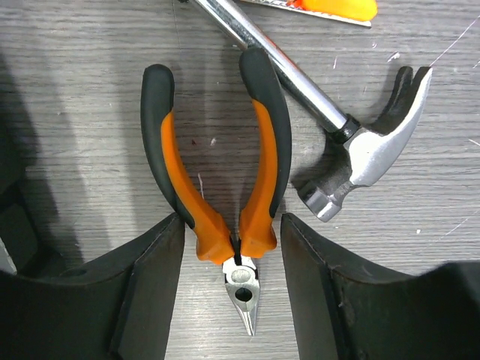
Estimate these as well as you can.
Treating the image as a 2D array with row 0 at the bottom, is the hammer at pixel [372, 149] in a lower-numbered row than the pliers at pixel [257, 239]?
no
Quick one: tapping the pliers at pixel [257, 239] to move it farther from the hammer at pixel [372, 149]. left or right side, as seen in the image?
right
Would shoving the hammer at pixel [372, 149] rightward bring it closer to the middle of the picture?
no
